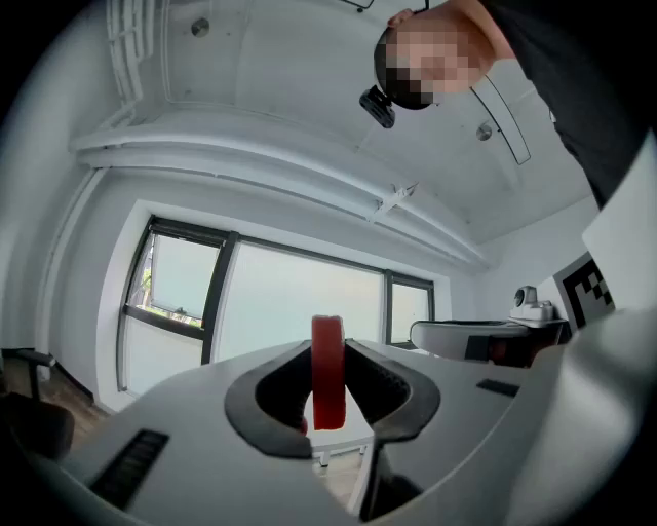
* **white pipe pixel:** column 268, row 165
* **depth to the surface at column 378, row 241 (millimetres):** 1432
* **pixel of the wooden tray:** Can't see any wooden tray.
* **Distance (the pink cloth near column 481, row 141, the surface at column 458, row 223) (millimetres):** Pink cloth not found.
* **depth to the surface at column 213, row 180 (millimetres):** 936
